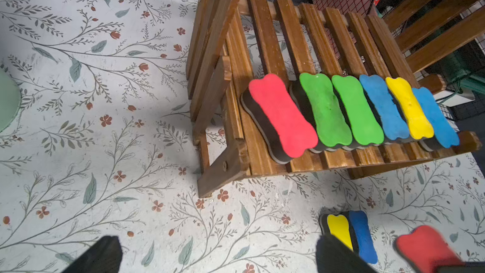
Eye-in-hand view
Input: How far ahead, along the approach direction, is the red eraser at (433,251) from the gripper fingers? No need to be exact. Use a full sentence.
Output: The gripper's remaining advance to be level with the red eraser at (433,251) is 6 cm.
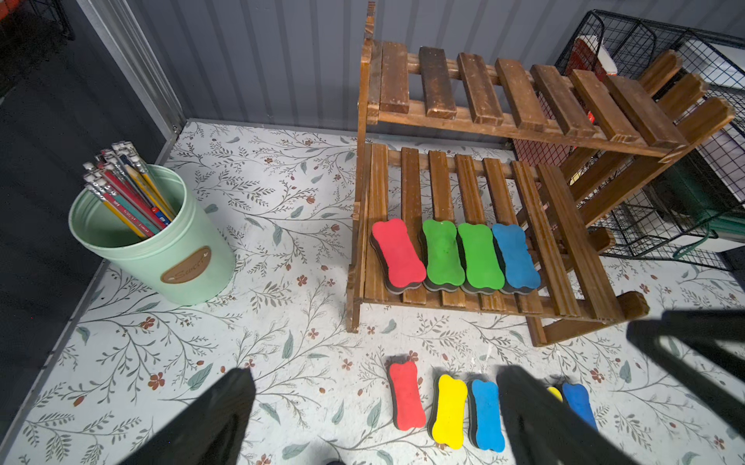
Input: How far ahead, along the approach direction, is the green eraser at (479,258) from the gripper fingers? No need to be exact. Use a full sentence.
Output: The gripper's remaining advance to be level with the green eraser at (479,258) is 16 cm.
